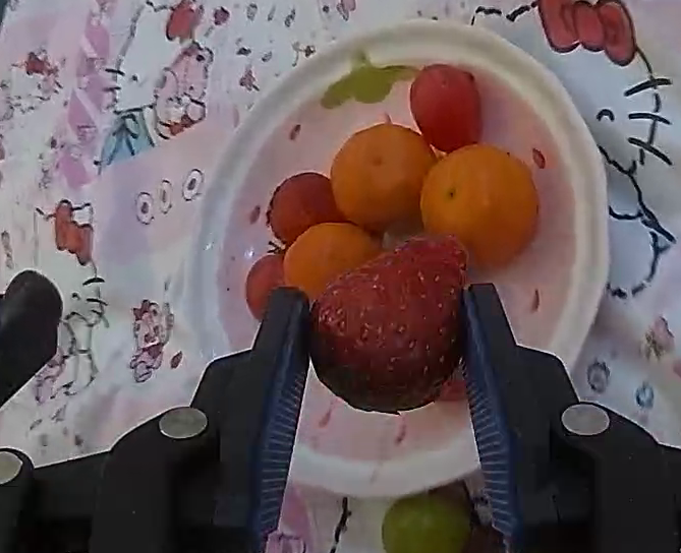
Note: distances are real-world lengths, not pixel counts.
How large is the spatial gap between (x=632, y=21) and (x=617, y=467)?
182 mm

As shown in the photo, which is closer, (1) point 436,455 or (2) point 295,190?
(1) point 436,455

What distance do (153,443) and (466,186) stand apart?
0.523 ft

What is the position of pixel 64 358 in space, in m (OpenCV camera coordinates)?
(-0.184, 0.061, 0.393)

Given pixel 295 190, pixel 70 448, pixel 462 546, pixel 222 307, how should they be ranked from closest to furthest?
pixel 462 546 → pixel 295 190 → pixel 222 307 → pixel 70 448

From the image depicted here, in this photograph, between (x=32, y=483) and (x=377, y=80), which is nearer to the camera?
(x=32, y=483)

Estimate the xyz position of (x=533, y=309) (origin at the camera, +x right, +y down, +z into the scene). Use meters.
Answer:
(0.070, 0.014, 0.222)

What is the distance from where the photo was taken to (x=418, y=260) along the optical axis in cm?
12.8

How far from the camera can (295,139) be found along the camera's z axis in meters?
0.301

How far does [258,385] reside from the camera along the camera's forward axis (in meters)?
0.092

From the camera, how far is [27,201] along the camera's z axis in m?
0.412

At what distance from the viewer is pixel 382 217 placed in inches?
9.64

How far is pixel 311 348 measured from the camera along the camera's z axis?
4.76 inches

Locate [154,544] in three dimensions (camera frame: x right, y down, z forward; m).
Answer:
(-0.020, 0.030, 0.063)

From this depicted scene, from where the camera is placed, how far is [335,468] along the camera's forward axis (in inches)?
9.40

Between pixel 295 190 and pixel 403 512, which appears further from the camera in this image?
pixel 295 190

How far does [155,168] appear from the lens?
1.154ft

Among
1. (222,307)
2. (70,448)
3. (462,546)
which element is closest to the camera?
(462,546)

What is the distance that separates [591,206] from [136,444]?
16.8cm

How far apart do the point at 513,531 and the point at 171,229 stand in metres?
0.300

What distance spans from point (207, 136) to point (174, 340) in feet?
0.366

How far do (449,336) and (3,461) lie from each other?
3.17 inches

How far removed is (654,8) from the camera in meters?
0.187
